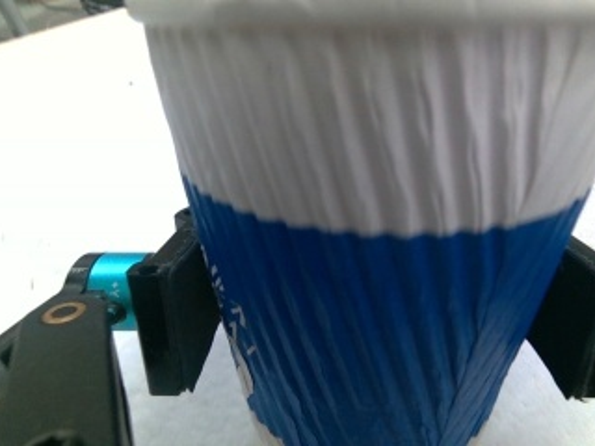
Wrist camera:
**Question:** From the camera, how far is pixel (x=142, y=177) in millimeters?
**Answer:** 182 millimeters

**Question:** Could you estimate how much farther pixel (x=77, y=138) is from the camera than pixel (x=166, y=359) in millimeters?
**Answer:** 129 millimeters

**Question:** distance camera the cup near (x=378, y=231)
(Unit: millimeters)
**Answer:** 47 millimeters

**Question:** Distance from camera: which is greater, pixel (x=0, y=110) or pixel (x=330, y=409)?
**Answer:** pixel (x=0, y=110)

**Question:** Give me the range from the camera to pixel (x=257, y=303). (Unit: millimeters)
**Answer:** 61 millimeters

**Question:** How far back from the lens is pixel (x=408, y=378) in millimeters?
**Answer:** 60 millimeters

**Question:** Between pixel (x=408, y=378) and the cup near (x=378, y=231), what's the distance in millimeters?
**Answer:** 27 millimeters

